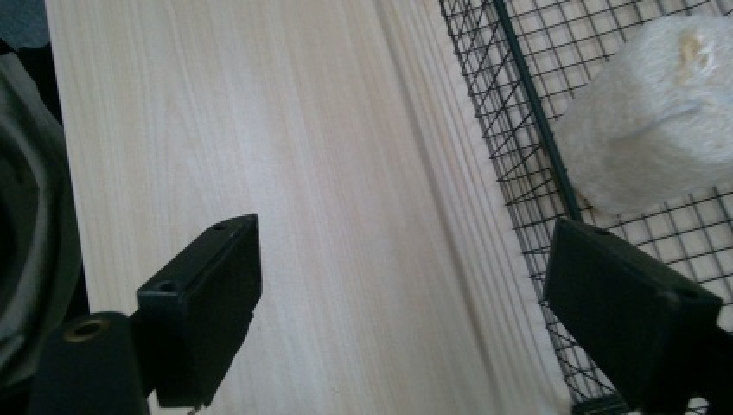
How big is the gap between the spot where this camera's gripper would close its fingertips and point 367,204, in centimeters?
9.9

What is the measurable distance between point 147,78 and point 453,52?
189 mm

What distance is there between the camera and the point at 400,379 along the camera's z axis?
196mm

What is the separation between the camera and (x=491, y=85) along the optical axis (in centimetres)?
21.5

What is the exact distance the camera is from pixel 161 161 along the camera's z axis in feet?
0.74

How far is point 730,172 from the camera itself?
0.12 m

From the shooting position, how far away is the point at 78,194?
22.6cm

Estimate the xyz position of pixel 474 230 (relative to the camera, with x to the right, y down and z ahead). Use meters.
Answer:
(0.059, 0.013, 0.204)

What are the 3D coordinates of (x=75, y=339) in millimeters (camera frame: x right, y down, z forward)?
(-45, 20, 58)

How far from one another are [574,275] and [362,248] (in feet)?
0.43

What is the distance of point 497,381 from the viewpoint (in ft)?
0.63

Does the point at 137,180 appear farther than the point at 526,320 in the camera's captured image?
Yes

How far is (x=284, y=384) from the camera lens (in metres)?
0.20

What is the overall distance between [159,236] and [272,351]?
3.69 inches

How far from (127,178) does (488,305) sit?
221 mm

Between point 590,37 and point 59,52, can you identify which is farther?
point 59,52

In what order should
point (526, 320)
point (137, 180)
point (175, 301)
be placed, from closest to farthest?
point (175, 301) < point (526, 320) < point (137, 180)

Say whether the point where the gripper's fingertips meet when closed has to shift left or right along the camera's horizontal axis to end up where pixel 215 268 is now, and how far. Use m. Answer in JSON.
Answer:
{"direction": "left", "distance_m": 0.038}

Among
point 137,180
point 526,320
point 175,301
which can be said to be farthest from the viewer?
point 137,180

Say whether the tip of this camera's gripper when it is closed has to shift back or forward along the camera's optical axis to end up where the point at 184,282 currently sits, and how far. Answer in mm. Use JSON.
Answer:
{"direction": "back", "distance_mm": 47}

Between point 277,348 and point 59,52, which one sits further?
point 59,52

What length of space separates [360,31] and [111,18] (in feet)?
0.54

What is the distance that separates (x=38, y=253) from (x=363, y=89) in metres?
0.28

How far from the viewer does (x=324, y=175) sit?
21.5 cm

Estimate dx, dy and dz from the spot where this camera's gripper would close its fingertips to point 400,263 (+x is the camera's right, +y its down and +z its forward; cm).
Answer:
(1.0, 2.4, 9.2)

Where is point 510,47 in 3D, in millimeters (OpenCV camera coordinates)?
(52, -57, 134)

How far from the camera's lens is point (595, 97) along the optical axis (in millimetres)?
151
